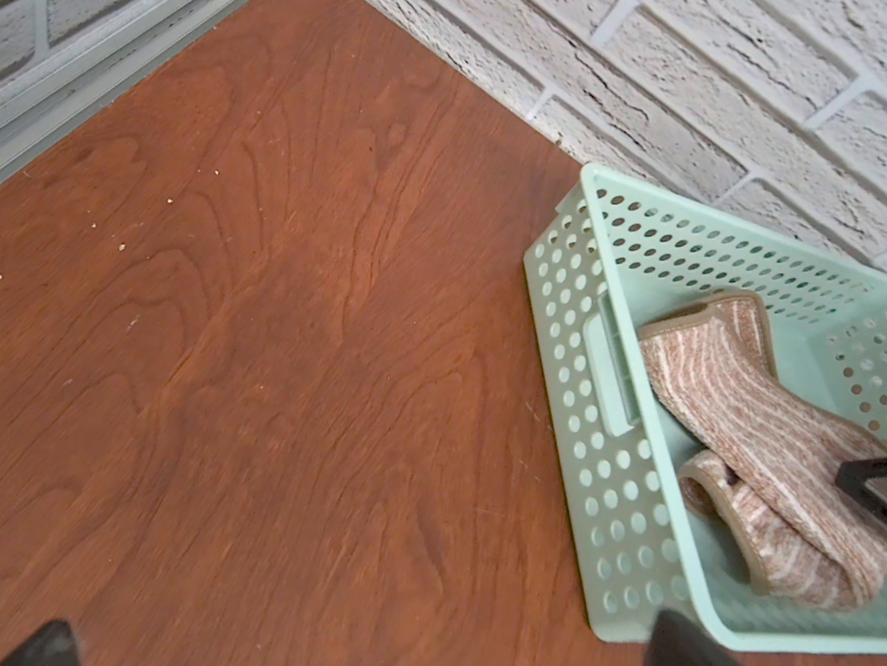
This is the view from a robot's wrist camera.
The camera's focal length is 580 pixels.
Operator: If an object at the centre and the square dishcloth located at (755, 454) were listed from right to left, would the square dishcloth located at (755, 454) be listed before or after the centre object?
Robot: before
Operator: Which way should the mint-green basket located at (584, 400) slide to reach the farther side edge of the photo, right or left?
Robot: left
Operator: If I draw an arrow from the square dishcloth located at (755, 454) to the gripper, does it point right or left?
Robot: left
